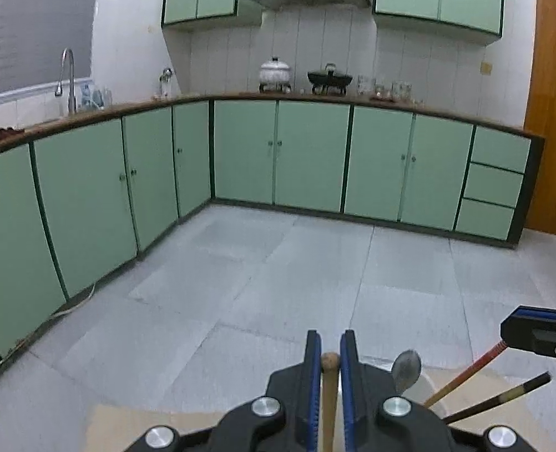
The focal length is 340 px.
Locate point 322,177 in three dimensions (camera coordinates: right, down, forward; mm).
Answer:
(277, -305, 2132)

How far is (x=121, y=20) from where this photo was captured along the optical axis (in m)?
1.812

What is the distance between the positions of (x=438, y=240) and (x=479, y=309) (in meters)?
0.725

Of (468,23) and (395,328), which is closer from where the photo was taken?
(395,328)

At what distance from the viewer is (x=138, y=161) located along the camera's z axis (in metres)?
1.604

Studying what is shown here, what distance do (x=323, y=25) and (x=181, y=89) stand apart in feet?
4.069

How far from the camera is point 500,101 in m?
1.983

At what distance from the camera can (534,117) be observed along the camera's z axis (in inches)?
75.36

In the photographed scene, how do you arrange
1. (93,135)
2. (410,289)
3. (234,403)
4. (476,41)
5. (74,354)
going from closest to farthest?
1. (234,403)
2. (74,354)
3. (93,135)
4. (410,289)
5. (476,41)

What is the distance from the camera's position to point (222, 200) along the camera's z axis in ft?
8.097

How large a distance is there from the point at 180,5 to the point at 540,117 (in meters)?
2.791

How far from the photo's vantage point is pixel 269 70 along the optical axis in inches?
85.55

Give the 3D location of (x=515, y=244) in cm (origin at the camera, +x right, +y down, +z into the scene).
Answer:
(152.2, 9.0, 182.1)

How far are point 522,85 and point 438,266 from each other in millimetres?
1580

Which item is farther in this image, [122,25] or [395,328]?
[122,25]

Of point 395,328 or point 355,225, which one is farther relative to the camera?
point 355,225

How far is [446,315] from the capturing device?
1.279m

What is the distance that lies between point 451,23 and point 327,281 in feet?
5.456

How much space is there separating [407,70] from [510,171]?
103.9cm

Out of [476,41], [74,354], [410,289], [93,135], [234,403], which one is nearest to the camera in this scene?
[234,403]

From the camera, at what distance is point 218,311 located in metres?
1.340

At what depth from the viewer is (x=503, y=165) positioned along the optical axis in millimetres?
1676

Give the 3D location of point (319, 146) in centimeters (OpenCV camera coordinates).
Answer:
(24.8, -49.3, 205.8)
